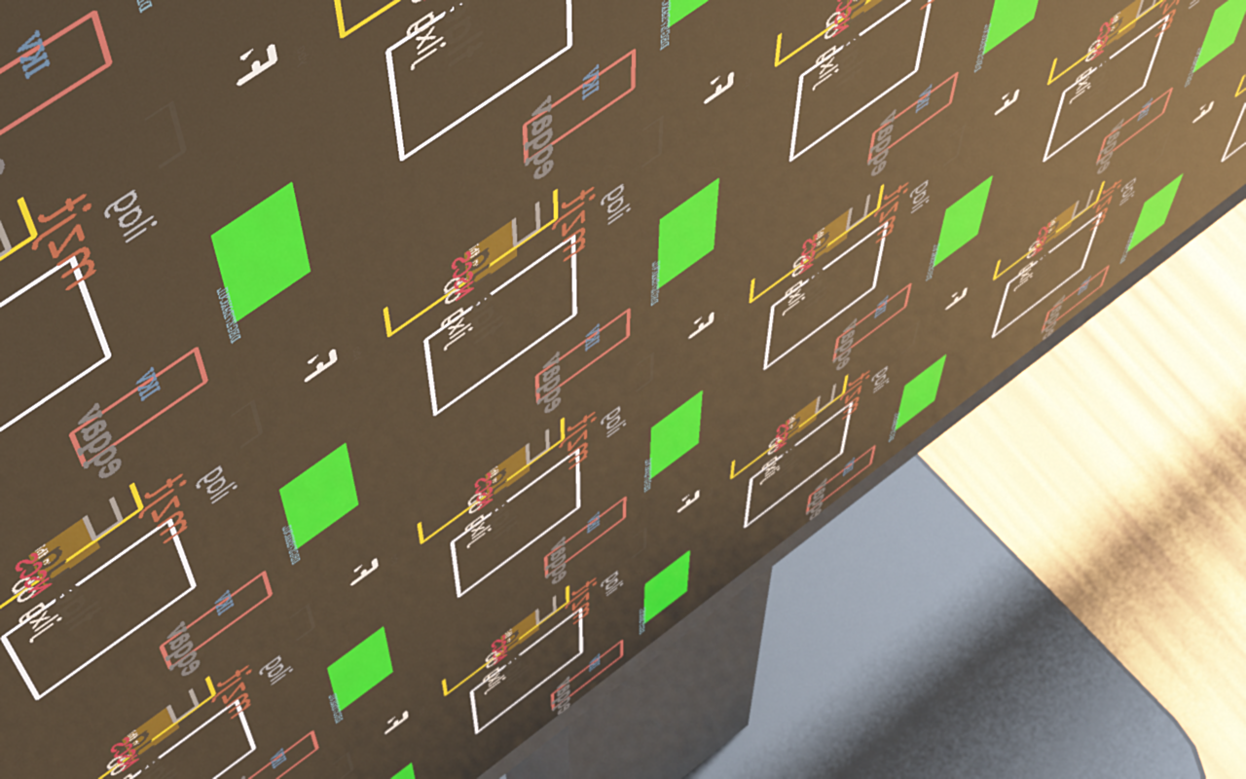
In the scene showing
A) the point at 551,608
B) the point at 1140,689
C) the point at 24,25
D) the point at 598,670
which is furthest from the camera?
the point at 1140,689

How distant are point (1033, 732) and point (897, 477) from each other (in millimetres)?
74

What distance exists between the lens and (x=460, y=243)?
297mm

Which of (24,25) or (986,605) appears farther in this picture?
(986,605)

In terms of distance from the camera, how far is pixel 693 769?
0.61 meters

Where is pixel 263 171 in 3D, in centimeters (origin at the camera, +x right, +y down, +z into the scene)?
(-3.7, -2.2, 25.6)

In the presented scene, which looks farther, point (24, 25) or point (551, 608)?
point (551, 608)

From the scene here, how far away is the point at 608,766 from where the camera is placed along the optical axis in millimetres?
553

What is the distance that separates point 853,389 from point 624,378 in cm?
8.6

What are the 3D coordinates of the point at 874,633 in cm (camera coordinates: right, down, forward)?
(6.2, 6.0, 62.3)

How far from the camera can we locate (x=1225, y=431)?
2.167ft

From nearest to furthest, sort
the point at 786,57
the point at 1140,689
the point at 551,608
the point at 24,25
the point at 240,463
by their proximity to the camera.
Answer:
the point at 24,25 < the point at 240,463 < the point at 786,57 < the point at 551,608 < the point at 1140,689

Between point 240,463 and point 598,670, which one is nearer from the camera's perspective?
point 240,463

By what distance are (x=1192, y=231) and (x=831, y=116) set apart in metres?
0.20

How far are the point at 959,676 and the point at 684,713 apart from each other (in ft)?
0.29

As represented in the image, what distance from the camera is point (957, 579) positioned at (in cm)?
63.0

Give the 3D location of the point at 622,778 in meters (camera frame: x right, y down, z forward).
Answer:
(0.000, 0.088, 0.568)

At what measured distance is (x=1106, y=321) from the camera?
0.68 meters

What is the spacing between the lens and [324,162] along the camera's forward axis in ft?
0.86

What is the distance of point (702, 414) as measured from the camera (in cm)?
39.7

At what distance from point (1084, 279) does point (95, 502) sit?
0.26m

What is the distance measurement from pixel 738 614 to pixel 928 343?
10.6 centimetres

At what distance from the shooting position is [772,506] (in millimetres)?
458
